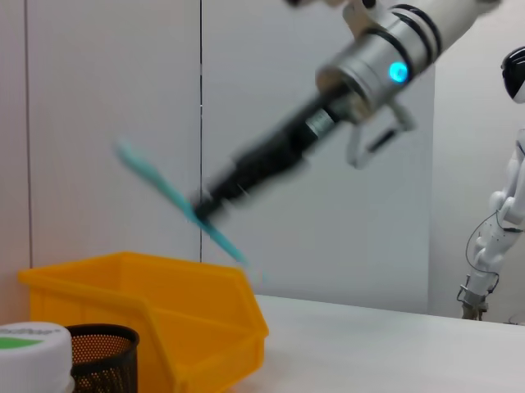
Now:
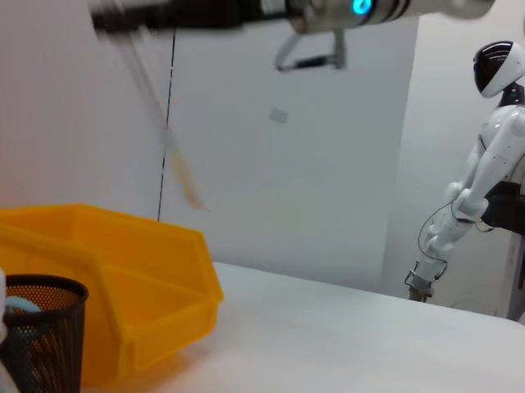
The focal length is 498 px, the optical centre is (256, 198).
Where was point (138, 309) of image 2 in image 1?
[188, 350]
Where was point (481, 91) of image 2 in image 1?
[513, 96]
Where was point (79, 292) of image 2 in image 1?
[131, 338]
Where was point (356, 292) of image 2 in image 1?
[403, 315]
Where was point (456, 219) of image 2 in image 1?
[503, 229]
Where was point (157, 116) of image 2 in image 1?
[190, 160]
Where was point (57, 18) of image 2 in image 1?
[91, 82]
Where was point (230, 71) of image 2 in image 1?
[256, 110]
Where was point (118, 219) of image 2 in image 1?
[162, 263]
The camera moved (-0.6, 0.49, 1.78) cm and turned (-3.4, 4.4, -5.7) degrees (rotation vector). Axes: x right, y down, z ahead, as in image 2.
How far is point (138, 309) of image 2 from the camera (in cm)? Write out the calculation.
Same point in image 1: (188, 350)
Lens distortion: small
Corrected for the turn = (188, 350) rotated by (3.4, -4.4, 5.7) degrees = (137, 311)
Shift in y = 311 - 309 = 2 px, too small to triangulate
Depth ~ 53.8 cm
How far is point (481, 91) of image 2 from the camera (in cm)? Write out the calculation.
Same point in image 1: (513, 96)
Lens distortion: small
Corrected for the turn = (513, 96) rotated by (3.4, -4.4, 5.7) degrees = (479, 93)
Shift in x = 479 - 481 = -2 px, too small to triangulate
Depth ~ 199.9 cm
